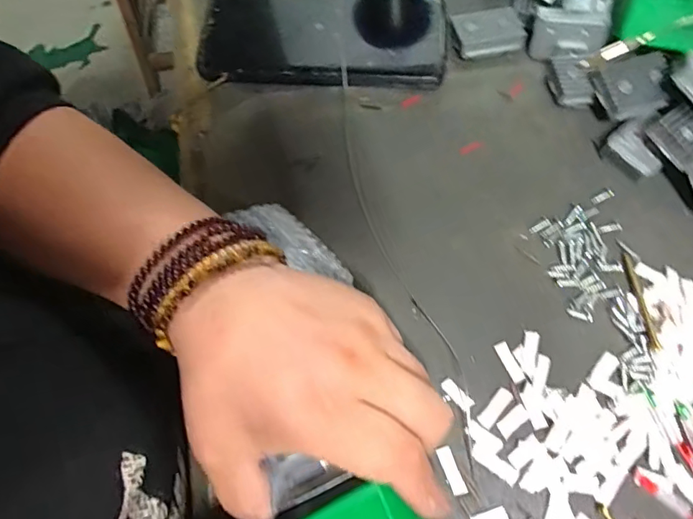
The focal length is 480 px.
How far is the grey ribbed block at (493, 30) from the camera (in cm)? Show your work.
Endpoints: (453, 39), (524, 26)
True size ≈ 5.0 cm
Apparent size = √((524 - 453)² + (39 - 26)²) = 72 px
Distance from the camera = focal length × true size / apparent size = 480 × 5.0 / 72 = 33.3 cm
